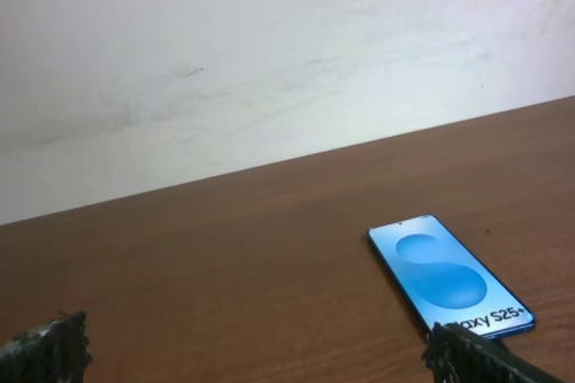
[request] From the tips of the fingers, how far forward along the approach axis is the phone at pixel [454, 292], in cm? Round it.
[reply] Estimated 17 cm.
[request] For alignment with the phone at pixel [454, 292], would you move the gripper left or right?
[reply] That's right.
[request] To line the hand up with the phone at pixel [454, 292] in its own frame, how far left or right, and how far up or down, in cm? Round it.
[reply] Shift 16 cm right and 12 cm down.
